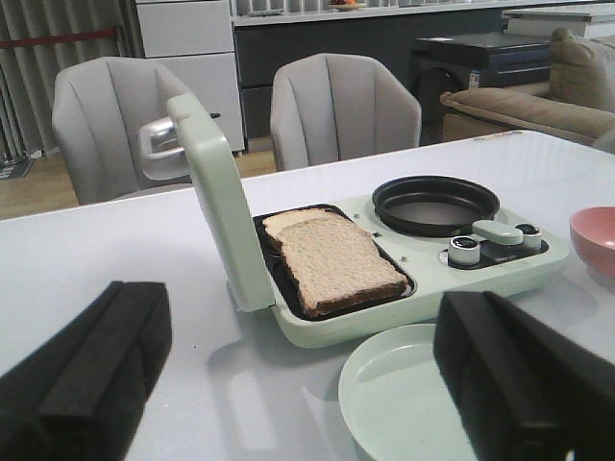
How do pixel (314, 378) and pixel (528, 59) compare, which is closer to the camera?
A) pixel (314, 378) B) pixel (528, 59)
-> A) pixel (314, 378)
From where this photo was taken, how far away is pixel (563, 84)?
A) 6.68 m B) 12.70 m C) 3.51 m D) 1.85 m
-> D) 1.85 m
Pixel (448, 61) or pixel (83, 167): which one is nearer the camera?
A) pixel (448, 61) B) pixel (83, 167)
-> B) pixel (83, 167)
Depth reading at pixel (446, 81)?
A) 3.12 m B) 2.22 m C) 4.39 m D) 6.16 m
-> B) 2.22 m
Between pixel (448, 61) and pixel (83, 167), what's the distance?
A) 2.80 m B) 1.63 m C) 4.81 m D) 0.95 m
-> B) 1.63 m
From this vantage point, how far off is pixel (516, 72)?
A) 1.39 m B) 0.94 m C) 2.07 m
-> C) 2.07 m
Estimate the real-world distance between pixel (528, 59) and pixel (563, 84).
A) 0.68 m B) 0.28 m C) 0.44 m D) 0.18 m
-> B) 0.28 m
